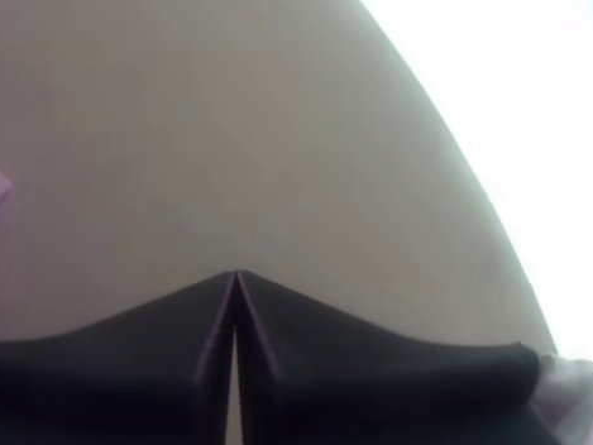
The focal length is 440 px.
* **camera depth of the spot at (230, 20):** 0.222 metres
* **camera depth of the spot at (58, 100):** 0.158 metres
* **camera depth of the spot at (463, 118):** 0.329 metres
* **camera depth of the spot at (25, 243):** 0.139 metres
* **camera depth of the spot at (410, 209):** 0.256 metres
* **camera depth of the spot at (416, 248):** 0.250 metres
